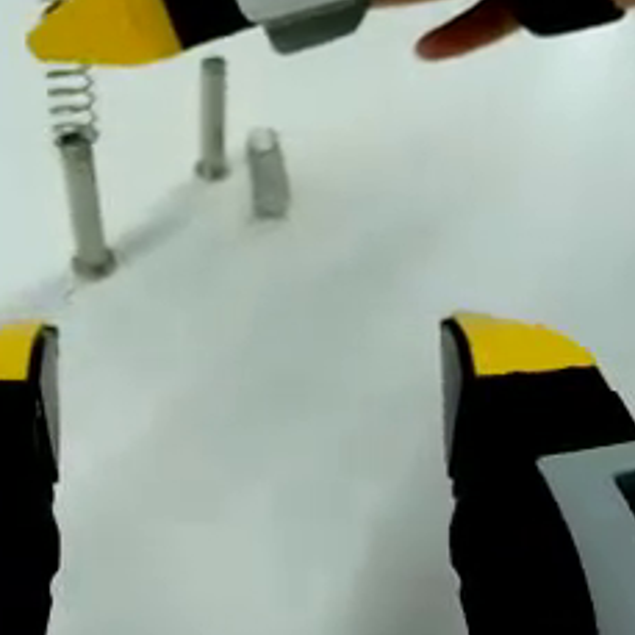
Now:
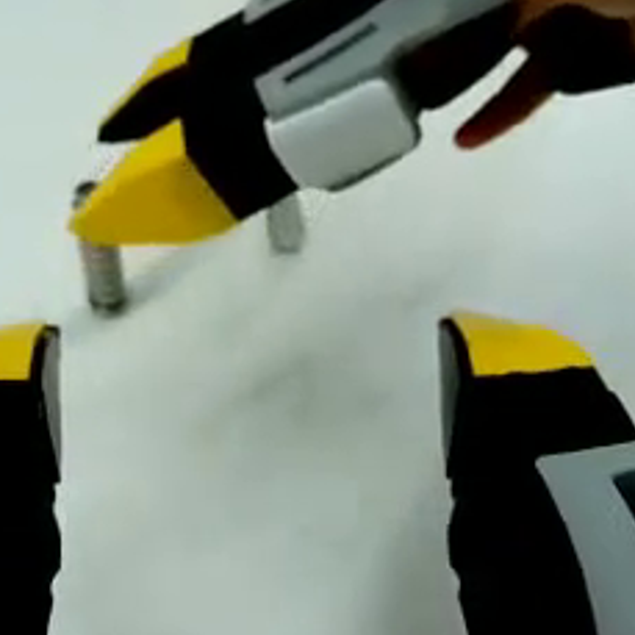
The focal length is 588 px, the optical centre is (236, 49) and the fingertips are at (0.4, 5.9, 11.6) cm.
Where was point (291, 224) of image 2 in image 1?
[275, 186]
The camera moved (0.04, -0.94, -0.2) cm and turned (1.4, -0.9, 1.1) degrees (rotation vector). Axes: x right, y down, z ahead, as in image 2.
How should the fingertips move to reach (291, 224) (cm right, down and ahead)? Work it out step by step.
In image 1: (275, 186)
Lens distortion: too large to triangulate
Estimated depth ≈ 25.2 cm
Right of the camera ≈ 2.4 cm
Down from the camera ≈ 7.7 cm
Offset = (right, down, depth) − fingertips = (2.4, 7.7, 25.2) − (0.4, 5.9, 11.6) = (2.0, 1.8, 13.6) cm
Would the fingertips close on that exact spot? no
